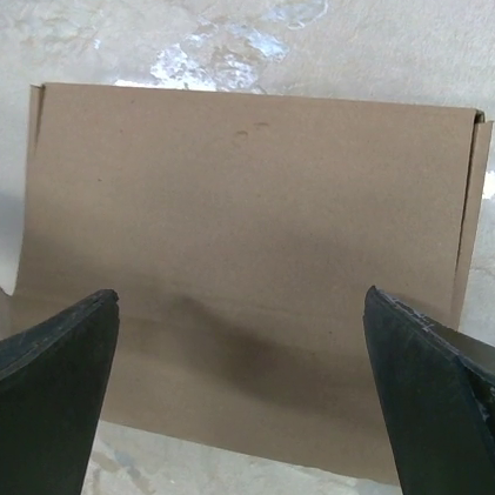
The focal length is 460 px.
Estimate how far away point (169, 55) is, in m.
0.235
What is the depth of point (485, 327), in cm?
21.3
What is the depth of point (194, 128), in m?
0.179
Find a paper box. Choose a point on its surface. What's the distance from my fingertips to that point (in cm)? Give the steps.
Where the fingertips would meet: at (239, 299), depth ≈ 14.9 cm
Paper box: at (240, 219), depth ≈ 17.7 cm
Ahead = object depth - fingertip depth = 17.7 - 14.9 = 2.8 cm
Right of the fingertips ≈ 0.0 cm
Down from the fingertips ≈ -2.7 cm
Total distance = sqrt(ahead^2 + right^2 + down^2) = sqrt(2.8^2 + 0.0^2 + (-2.7)^2) = 3.9 cm
